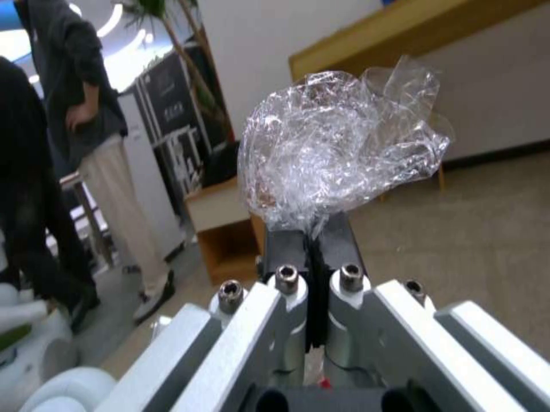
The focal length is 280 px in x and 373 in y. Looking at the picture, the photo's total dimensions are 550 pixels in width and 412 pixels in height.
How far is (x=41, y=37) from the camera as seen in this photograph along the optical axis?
1.280 meters

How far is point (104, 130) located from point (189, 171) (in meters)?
0.980

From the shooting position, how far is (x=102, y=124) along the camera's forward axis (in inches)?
55.84

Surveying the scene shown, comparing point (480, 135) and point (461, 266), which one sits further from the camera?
point (480, 135)

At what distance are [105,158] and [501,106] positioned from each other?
2.131 meters

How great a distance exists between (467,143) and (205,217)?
1.546m

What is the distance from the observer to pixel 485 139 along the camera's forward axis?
1.599 metres

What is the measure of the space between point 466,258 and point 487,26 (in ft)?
3.455

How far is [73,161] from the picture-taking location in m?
1.424

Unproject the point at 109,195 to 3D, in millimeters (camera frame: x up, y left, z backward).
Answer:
(51, 866, -1464)

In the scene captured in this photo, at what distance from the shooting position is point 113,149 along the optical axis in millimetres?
1459

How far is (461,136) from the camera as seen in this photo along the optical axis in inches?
65.08

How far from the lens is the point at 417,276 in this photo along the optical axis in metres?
1.064

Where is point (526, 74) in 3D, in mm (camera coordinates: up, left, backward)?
(525, -1303, -1450)

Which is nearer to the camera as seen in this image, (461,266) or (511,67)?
(461,266)

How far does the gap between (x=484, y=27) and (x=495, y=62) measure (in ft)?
0.497

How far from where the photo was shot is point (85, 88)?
1.314m

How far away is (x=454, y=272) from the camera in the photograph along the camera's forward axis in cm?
101.1

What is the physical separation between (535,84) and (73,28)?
2.232m

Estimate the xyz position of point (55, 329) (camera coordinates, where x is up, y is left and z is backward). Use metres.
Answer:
(-0.444, 1.075, -1.368)

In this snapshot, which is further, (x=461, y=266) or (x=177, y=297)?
(x=177, y=297)
